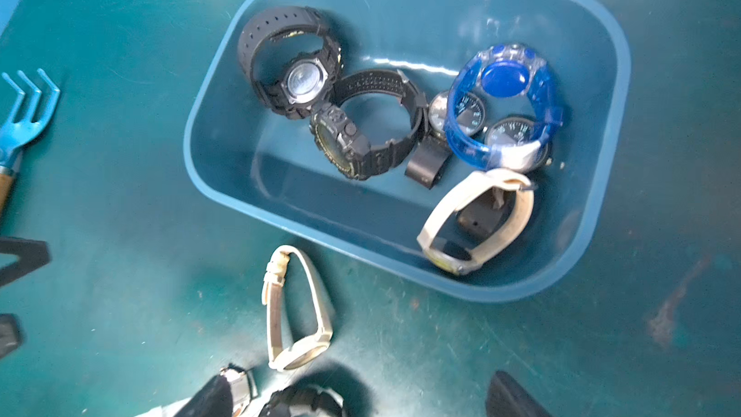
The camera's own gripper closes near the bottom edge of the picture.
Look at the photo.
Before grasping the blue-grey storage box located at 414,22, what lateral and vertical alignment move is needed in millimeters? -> right by 43 mm, up by 111 mm
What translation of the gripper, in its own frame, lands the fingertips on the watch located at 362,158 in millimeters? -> right by 7 mm, up by 36 mm, forward by 131 mm
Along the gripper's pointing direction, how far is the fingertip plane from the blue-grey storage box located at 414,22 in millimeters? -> 189 mm
